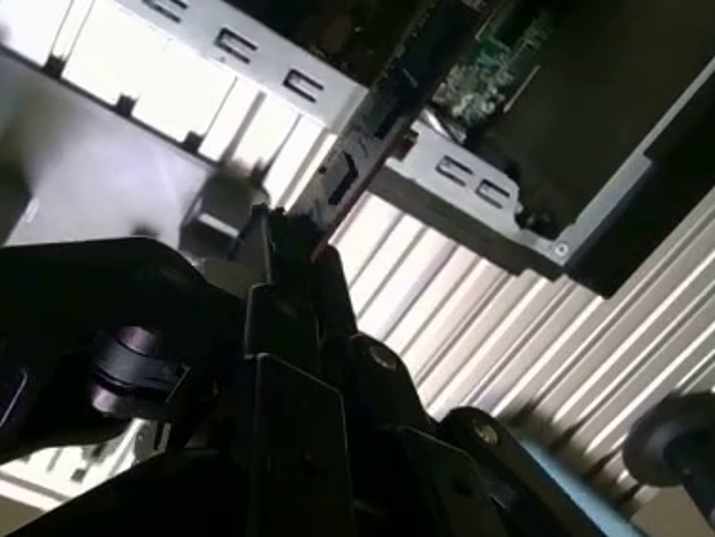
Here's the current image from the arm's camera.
Tell me the distance from the viewpoint to pixel (311, 82). Tell me briefly. -> Looking through the camera, pixel (311, 82) is about 8.5 inches away.
Which sits in front relative to the camera, pixel (355, 241) or pixel (605, 200)? Tell me briefly. -> Of pixel (355, 241) and pixel (605, 200), the shallower in depth is pixel (605, 200).
Which has more distance from the camera: pixel (97, 401) or pixel (421, 236)? Tell me briefly. -> Comparing how far pixel (421, 236) and pixel (97, 401) are from the camera, the farther is pixel (421, 236).
Estimate how far from the lens pixel (112, 329) is. Tell me briefly. -> The distance between the lens and pixel (112, 329) is 3.7 inches.
Does the gap between the lens and pixel (116, 188) exceed 8 inches? (Y/N) -> Y
Please estimate how far pixel (605, 200) lies from pixel (97, 401). Tell me briefly. -> The 3D distance between pixel (605, 200) and pixel (97, 401) comes to 7.8 inches.
